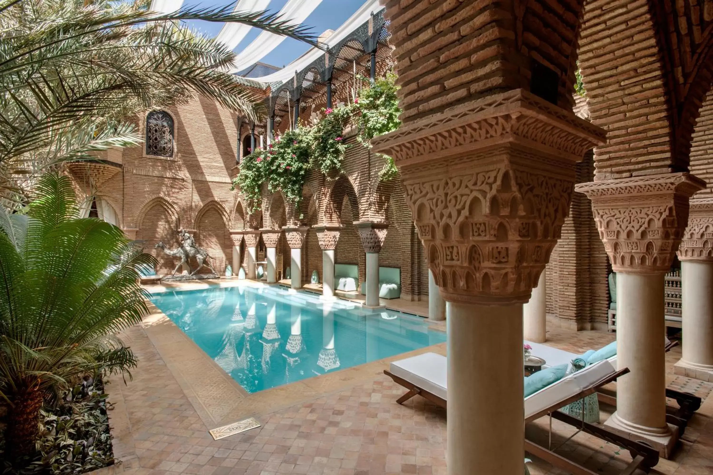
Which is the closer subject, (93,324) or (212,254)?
(93,324)

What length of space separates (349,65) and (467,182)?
12.0 m

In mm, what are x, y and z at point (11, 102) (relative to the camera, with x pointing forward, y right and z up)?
(4672, -4226, 1648)

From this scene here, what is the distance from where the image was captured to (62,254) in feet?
9.89

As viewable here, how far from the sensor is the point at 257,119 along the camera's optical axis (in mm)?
4949

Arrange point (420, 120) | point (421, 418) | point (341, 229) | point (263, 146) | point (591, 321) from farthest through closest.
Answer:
point (263, 146)
point (341, 229)
point (591, 321)
point (421, 418)
point (420, 120)

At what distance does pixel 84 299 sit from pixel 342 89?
13334 millimetres

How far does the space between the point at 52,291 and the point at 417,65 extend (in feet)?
10.4

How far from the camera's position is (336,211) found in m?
12.0

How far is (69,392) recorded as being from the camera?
4062 millimetres

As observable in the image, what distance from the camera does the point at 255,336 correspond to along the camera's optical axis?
8.22m

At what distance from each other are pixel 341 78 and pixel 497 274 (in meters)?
13.9

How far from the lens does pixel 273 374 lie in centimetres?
587

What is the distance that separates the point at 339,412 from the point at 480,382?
2515 millimetres

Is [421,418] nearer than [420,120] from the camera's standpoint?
No

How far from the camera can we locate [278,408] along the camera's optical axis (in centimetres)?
411

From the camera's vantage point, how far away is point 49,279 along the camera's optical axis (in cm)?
297

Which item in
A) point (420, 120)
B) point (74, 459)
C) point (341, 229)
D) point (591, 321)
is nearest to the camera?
point (420, 120)

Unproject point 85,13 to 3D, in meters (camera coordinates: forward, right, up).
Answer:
(4.51, -3.20, 2.65)

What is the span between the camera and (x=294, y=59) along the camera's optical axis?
1441 cm

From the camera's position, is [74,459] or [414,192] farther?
[74,459]

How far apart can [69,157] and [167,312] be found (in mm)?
7565

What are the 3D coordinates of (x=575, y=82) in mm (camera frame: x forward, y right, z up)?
(2154, 1235, 874)
